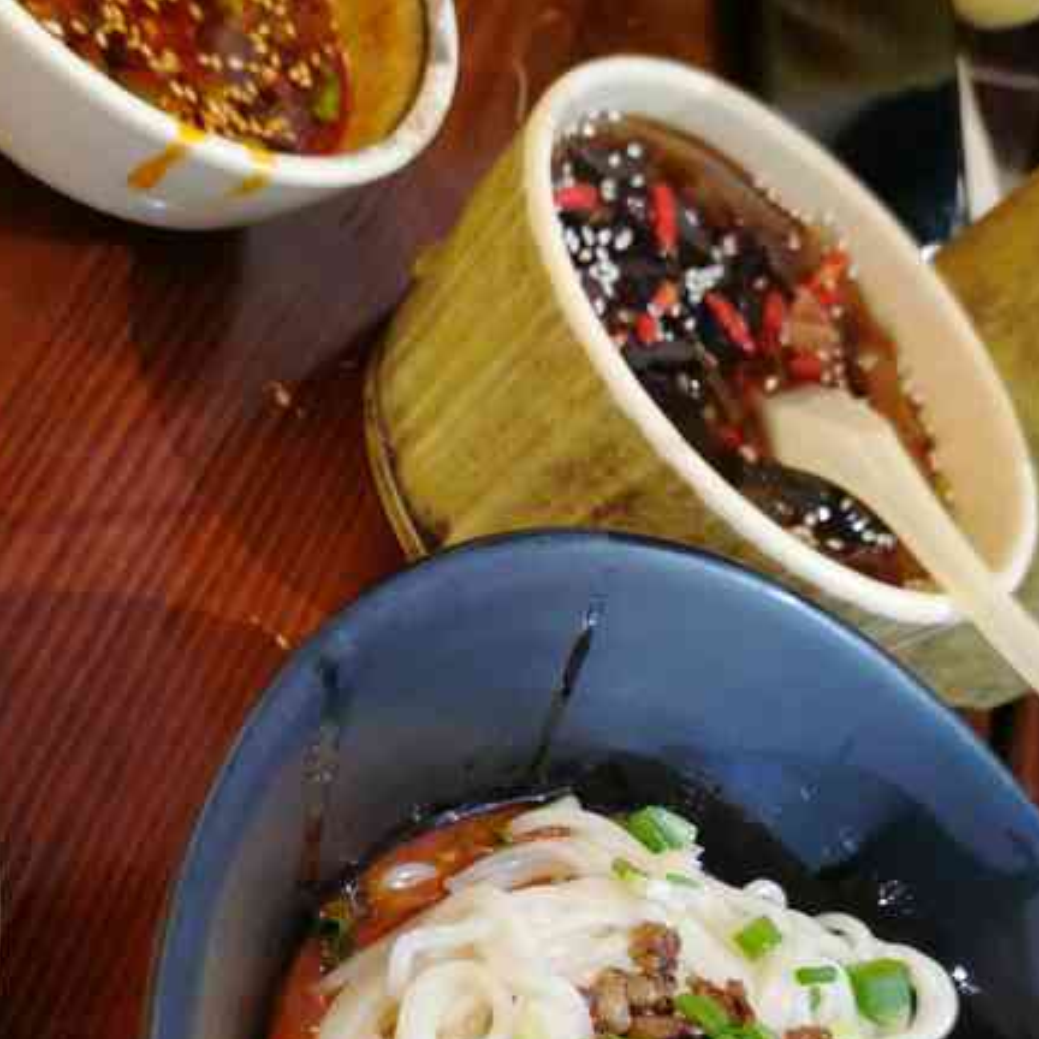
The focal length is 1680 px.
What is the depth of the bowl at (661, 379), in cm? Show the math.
Endpoints: (368, 425), (1023, 425)
Real size ≈ 13.5 cm
Apparent size = 1023 - 368 = 655 px
Depth = focal length · real size / apparent size = 1680 · 13.5 / 655 = 34.6 cm
